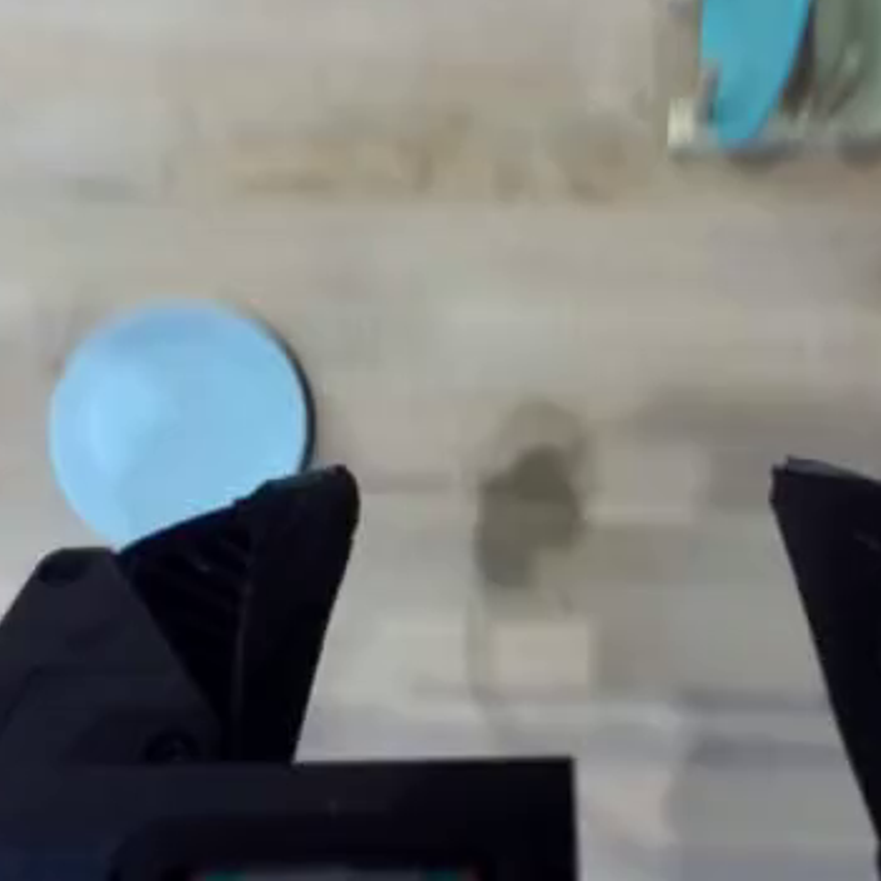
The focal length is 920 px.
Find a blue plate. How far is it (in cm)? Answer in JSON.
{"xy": [176, 422], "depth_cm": 40.7}
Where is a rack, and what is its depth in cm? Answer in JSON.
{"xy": [811, 134], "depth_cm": 39.8}
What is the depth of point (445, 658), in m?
0.40
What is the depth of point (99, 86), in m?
0.42
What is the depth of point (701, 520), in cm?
40.1
